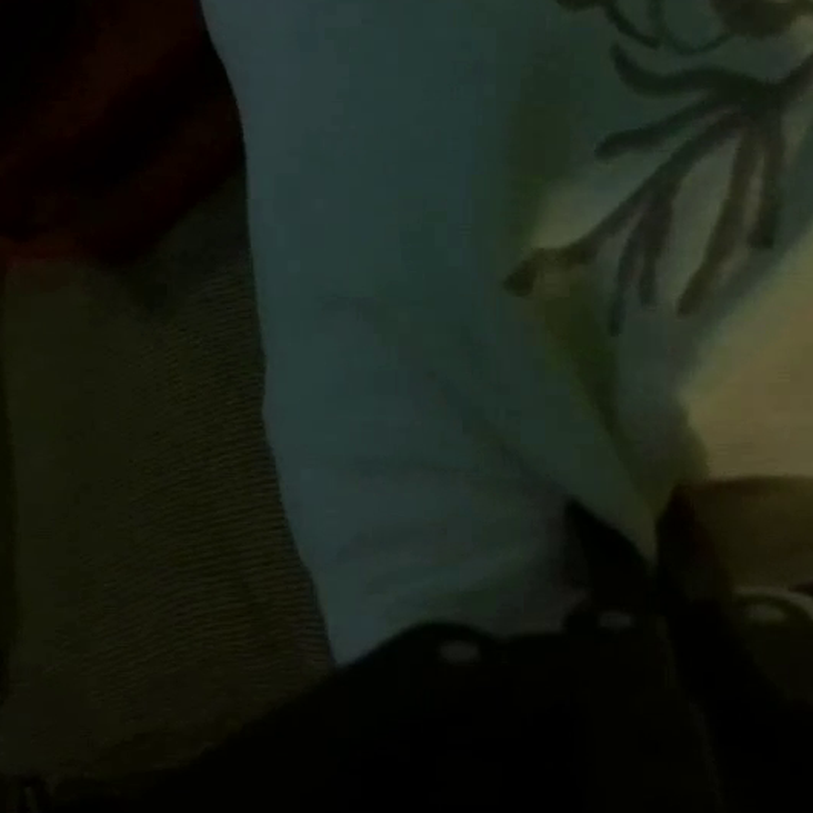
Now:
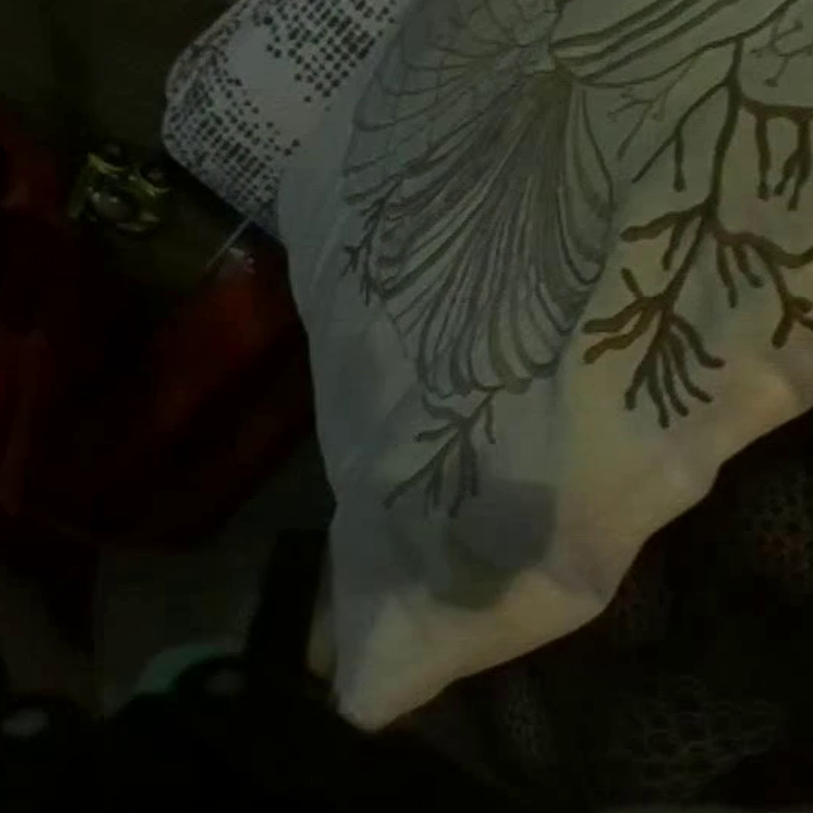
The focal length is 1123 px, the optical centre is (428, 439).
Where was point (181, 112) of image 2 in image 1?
out of view
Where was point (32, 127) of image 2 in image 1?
out of view
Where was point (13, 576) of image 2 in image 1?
out of view
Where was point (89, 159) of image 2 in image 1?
out of view
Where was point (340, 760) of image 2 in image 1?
on the gripper
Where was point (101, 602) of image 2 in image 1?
[10, 305]
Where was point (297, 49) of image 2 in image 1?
out of view
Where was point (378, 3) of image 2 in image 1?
out of view
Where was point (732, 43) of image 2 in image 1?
out of view
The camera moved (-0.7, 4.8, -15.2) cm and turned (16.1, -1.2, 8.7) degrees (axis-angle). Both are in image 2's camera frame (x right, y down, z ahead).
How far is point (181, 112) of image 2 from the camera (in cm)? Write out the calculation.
In image 1: out of view, so can't triangulate
Estimated depth ≈ 77.4 cm
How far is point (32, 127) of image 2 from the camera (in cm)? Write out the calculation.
In image 1: out of view, so can't triangulate
Estimated depth ≈ 90.5 cm
